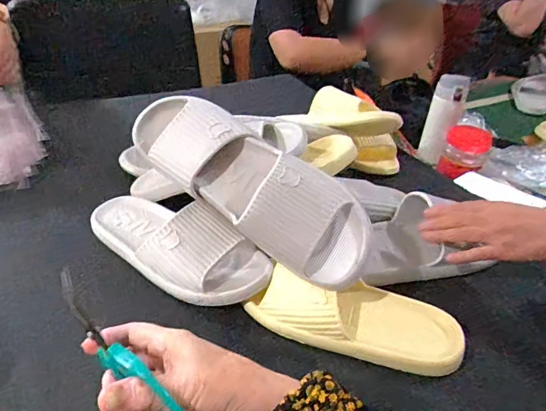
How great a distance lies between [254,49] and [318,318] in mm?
1445

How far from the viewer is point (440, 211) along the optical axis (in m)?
0.557

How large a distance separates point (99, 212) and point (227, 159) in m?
0.210

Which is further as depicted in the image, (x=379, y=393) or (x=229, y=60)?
(x=229, y=60)

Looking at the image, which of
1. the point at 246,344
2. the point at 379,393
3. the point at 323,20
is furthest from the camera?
the point at 323,20

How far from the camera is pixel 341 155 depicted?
0.641 m

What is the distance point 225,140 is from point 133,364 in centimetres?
27.5

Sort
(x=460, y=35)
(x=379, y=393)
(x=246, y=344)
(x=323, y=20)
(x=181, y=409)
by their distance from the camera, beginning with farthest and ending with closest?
(x=460, y=35) → (x=323, y=20) → (x=246, y=344) → (x=379, y=393) → (x=181, y=409)

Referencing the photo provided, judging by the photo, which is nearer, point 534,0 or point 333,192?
point 333,192

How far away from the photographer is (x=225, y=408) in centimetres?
29.3

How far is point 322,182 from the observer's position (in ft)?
1.487

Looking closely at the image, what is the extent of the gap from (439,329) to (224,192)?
11.08 inches

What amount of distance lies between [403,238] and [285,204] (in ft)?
0.784

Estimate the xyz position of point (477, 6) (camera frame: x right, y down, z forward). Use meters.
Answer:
(1.070, -1.040, 2.277)

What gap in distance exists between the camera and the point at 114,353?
299 millimetres

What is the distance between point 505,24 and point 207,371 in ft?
7.549

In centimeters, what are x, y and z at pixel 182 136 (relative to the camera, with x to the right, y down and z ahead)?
(-10.6, -8.1, 50.2)

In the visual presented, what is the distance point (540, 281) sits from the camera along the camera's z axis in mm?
525

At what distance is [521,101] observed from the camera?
5.343ft

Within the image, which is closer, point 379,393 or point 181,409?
point 181,409

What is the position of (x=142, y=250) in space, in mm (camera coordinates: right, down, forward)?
(-152, 52, 500)

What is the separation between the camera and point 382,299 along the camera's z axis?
494 millimetres

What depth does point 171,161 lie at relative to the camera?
0.496 m
